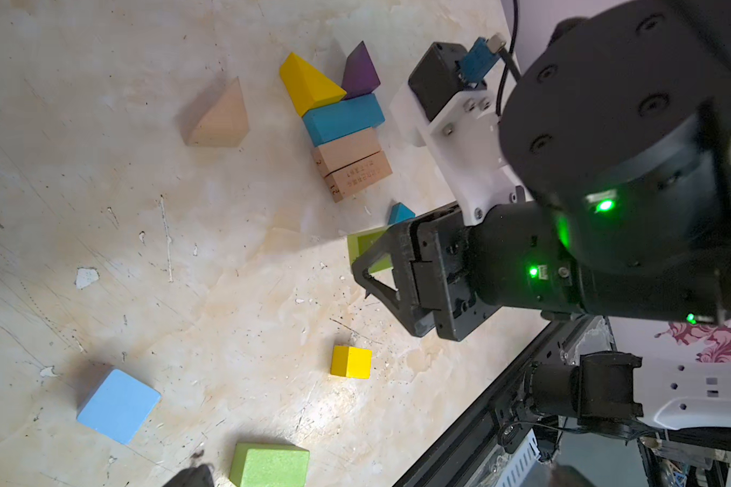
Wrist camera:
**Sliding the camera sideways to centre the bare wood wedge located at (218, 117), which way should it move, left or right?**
left

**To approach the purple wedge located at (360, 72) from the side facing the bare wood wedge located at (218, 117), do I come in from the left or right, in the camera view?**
left

